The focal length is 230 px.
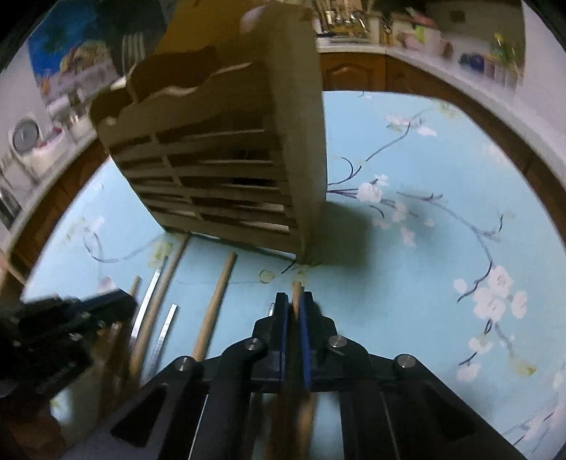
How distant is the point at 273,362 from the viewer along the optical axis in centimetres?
6.5

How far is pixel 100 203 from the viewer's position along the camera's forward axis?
0.27m

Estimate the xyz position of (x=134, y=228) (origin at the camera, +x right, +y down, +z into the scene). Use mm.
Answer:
(-160, -4, 205)

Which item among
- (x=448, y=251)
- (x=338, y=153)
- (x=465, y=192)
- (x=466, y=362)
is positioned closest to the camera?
(x=466, y=362)

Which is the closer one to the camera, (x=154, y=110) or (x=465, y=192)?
(x=154, y=110)

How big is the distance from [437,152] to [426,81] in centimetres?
52.1

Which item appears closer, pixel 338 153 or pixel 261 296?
pixel 261 296

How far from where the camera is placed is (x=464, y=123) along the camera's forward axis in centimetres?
24.2

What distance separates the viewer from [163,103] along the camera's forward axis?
0.08 meters

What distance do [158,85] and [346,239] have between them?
0.15 m

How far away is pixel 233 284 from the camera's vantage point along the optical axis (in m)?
0.14

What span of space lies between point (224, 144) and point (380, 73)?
3.738 ft

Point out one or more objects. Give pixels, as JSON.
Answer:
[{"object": "countertop", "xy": [451, 73]}]

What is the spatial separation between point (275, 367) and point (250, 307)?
6.8 cm

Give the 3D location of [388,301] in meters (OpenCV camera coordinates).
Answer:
(0.060, 0.040, 0.114)

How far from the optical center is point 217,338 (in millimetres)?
119

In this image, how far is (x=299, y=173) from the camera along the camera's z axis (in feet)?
0.34

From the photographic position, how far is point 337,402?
0.279 ft
